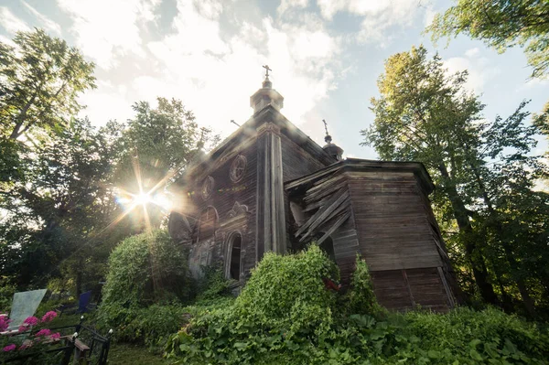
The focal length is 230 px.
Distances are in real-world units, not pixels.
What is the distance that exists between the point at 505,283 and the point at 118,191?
28.4m

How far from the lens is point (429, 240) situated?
25.0ft

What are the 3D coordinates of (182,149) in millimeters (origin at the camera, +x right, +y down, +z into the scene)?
(-8634, -3093, 21391)

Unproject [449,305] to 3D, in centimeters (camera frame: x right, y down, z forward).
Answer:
(528, 370, 687)

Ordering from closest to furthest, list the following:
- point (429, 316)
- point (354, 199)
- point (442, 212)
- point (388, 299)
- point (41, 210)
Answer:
point (429, 316), point (388, 299), point (354, 199), point (442, 212), point (41, 210)

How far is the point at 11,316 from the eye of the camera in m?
7.53

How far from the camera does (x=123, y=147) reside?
20766 mm

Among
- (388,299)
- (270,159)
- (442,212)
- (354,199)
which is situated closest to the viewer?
(388,299)

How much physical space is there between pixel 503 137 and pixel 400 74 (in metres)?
7.03

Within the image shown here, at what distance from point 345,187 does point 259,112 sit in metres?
5.50

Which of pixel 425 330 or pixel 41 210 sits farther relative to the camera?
pixel 41 210

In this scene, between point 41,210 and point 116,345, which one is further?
point 41,210

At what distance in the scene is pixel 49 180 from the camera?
18562 millimetres

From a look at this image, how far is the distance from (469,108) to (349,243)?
11.4 meters

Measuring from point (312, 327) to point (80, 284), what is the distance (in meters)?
24.7

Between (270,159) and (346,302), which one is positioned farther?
(270,159)

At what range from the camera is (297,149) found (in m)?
12.6

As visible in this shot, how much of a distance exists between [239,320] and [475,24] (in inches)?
526

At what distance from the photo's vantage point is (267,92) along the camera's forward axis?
611 inches

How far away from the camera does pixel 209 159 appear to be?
557 inches

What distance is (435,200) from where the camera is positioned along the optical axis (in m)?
13.1

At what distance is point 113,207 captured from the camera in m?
21.8

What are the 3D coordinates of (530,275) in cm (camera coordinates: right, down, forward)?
(1067, 390, 951)
